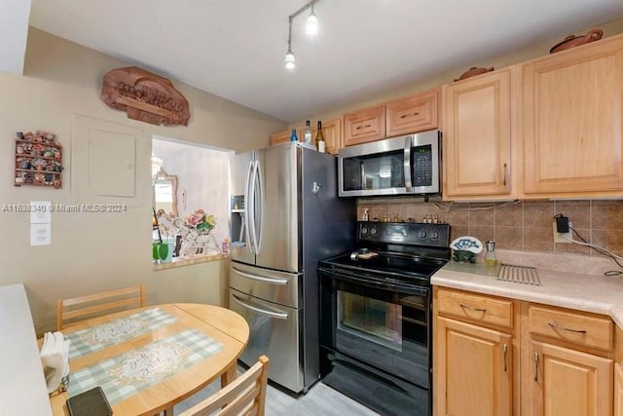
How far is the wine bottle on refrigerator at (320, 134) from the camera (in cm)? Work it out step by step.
Opposite edges: (319, 120), (321, 152)
Physical span ≈ 29.5 cm
Span in pixels = √((321 − 319)² + (152 − 120)²) = 32 px
Focal length ≈ 270 px
Distance from the camera = focal length × physical span ÷ span in pixels = 270 × 29.5 ÷ 32 = 248.9 cm
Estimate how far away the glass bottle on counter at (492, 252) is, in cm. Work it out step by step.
Opposite edges: (489, 239), (491, 265)
Physical span ≈ 18.1 cm
Span in pixels = √((491 − 489)² + (265 − 239)²) = 26 px
Distance from the camera = focal length × physical span ÷ span in pixels = 270 × 18.1 ÷ 26 = 188.0 cm
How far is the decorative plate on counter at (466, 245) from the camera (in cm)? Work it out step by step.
Opposite edges: (451, 242), (483, 247)
Physical span ≈ 24.0 cm
Span in pixels = √((483 − 451)² + (247 − 242)²) = 32 px
Distance from the camera = focal length × physical span ÷ span in pixels = 270 × 24.0 ÷ 32 = 202.5 cm
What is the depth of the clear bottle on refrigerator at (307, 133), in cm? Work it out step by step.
Opposite edges: (308, 119), (307, 143)
Physical span ≈ 22.1 cm
Span in pixels = √((308 − 307)² + (143 − 119)²) = 24 px
Distance from the camera = focal length × physical span ÷ span in pixels = 270 × 22.1 ÷ 24 = 248.6 cm
